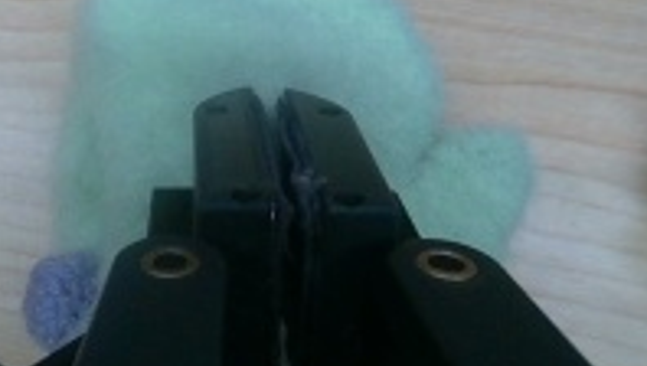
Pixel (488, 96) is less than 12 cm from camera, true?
no
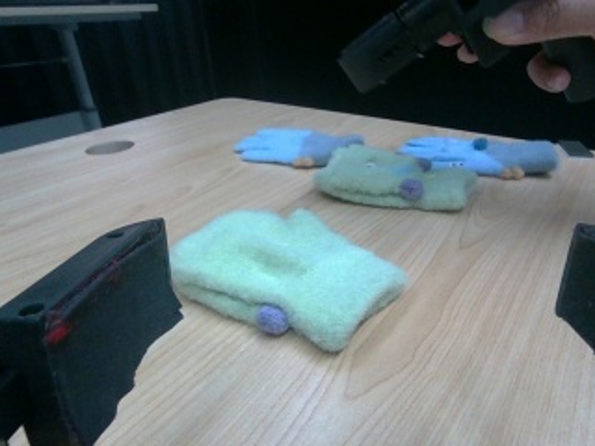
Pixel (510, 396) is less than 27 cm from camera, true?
yes
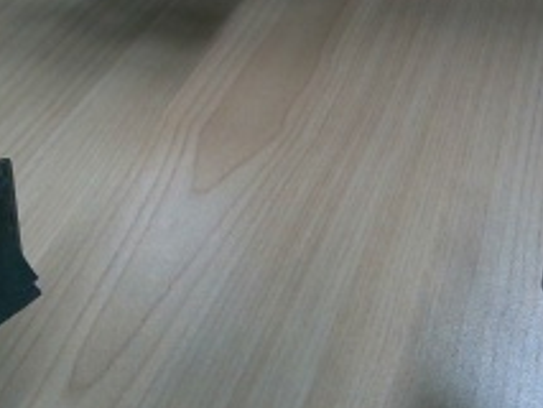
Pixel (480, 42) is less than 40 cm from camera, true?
yes
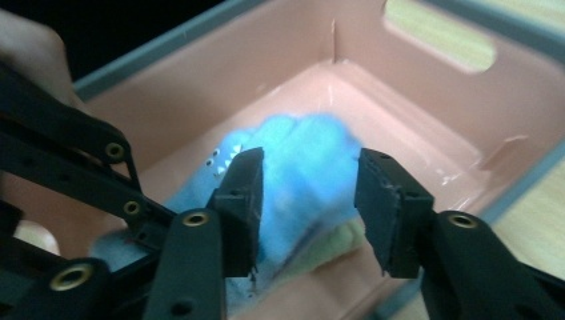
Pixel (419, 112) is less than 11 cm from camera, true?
no
